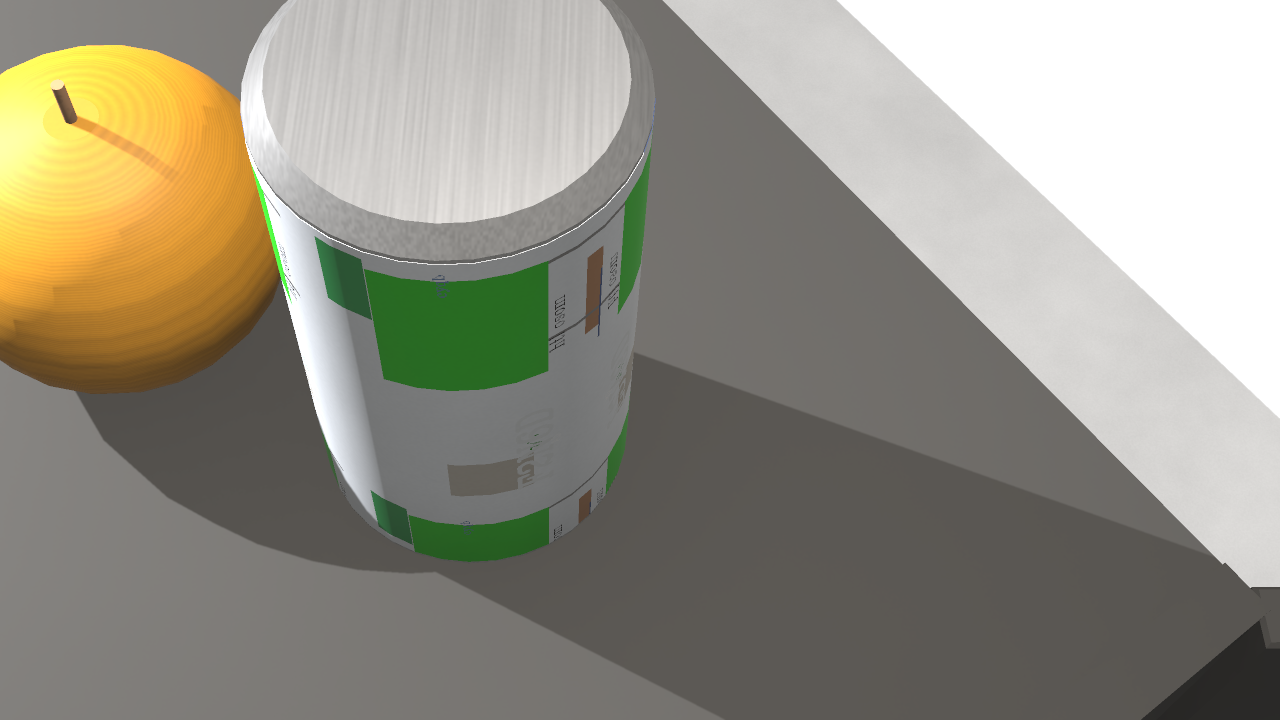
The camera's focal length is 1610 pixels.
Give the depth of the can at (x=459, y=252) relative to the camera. ~241 millimetres
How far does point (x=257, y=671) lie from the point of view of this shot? ~330 millimetres
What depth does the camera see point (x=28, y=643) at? ~330 millimetres
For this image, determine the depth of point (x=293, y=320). ~294 millimetres
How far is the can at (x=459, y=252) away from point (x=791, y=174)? ~174 millimetres
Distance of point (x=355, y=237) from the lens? ~242 millimetres
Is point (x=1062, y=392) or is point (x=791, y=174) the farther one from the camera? point (x=1062, y=392)
